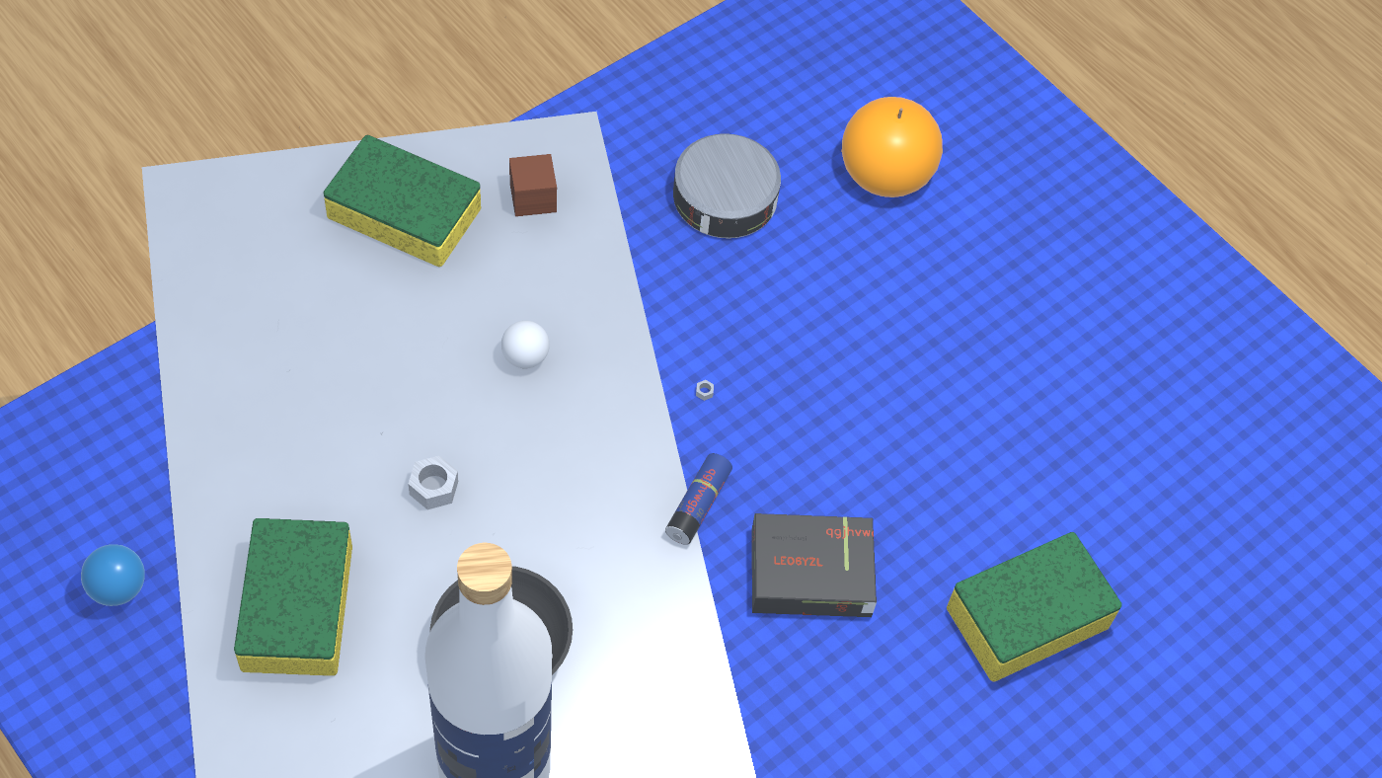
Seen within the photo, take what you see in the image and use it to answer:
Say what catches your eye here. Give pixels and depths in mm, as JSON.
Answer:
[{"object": "nut", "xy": [429, 470], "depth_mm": 1453}, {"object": "cube", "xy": [533, 185], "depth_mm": 1565}]

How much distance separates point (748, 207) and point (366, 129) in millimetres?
950

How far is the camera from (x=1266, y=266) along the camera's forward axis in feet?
7.795

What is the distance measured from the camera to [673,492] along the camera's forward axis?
1468mm

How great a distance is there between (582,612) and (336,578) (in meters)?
0.175

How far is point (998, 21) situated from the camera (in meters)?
2.554

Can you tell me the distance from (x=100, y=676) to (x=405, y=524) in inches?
9.24

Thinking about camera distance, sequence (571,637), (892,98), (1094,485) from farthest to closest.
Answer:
(892,98) → (1094,485) → (571,637)

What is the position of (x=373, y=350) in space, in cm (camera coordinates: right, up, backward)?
(-24.2, 3.0, -151.5)

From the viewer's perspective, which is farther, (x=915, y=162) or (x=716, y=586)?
(x=915, y=162)

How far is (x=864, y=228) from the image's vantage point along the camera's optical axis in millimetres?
1608

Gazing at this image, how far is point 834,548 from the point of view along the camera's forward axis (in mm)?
1424

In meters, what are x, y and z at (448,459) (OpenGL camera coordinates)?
(-0.180, -0.052, -1.469)

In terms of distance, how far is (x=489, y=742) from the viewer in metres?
1.212

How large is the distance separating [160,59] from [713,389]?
1205 mm

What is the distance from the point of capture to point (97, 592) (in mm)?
1363

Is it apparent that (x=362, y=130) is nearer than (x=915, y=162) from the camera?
No

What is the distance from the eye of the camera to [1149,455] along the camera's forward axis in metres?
1.513
